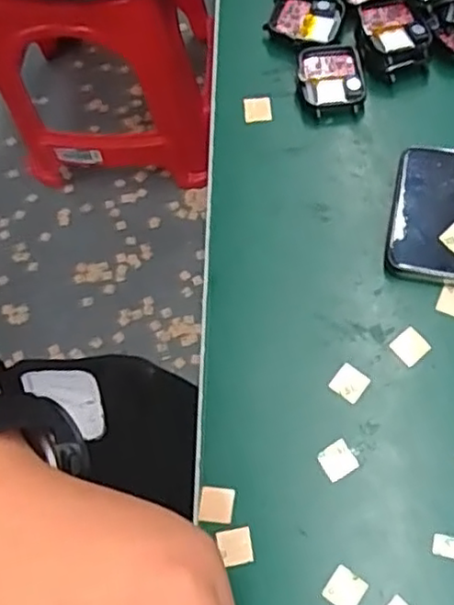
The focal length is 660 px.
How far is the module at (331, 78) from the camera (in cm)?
38.9
